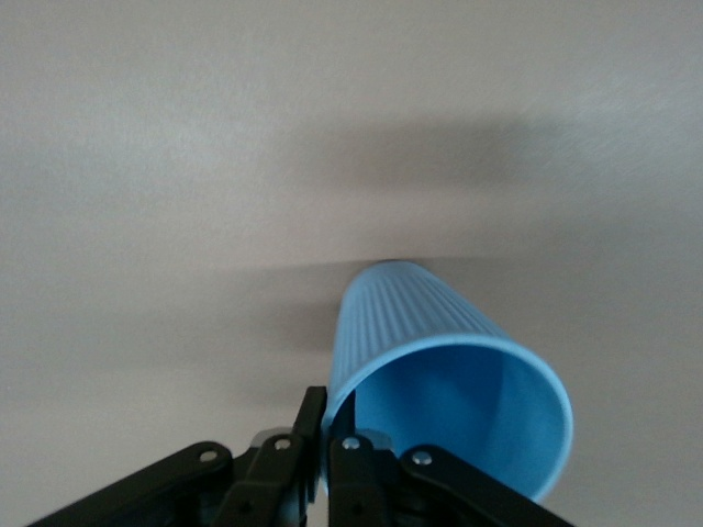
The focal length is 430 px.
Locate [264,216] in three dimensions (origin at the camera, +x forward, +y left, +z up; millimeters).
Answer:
(215, 46, 26)

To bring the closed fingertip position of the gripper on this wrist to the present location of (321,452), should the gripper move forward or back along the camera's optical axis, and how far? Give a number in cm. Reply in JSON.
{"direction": "back", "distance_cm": 3.4}

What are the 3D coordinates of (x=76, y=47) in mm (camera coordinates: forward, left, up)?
(193, 127, 101)

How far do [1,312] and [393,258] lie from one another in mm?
210

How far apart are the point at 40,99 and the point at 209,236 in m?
0.099

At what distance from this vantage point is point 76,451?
0.812 ft

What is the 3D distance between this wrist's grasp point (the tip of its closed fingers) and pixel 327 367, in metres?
0.074

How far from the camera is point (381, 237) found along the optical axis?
0.220m

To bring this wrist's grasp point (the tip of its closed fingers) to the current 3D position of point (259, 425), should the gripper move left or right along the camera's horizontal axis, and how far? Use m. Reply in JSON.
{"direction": "left", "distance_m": 0.045}

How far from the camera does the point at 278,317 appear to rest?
22.9cm

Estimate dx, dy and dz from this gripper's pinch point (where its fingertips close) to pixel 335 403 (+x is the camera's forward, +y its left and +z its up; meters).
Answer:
(-0.038, -0.005, 0.022)

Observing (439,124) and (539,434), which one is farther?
(439,124)

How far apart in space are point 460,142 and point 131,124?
0.522 ft

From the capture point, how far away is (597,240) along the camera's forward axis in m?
0.223

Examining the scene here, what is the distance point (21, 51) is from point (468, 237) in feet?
0.748

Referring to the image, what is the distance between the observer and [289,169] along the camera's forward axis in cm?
21.0

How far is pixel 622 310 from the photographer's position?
234mm

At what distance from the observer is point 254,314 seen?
0.229m

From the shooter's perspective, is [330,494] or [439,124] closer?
[330,494]

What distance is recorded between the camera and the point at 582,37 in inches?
7.78

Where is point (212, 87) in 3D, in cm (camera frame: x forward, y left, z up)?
(19.9, 6.7, 8.5)

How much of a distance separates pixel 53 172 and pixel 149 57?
0.074m

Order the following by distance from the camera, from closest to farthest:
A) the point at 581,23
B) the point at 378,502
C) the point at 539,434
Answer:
1. the point at 378,502
2. the point at 539,434
3. the point at 581,23

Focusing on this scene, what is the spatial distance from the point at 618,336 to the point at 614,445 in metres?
0.072

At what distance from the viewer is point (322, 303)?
228mm

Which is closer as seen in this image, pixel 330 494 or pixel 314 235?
pixel 330 494

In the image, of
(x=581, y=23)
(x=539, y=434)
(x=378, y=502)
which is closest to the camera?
(x=378, y=502)
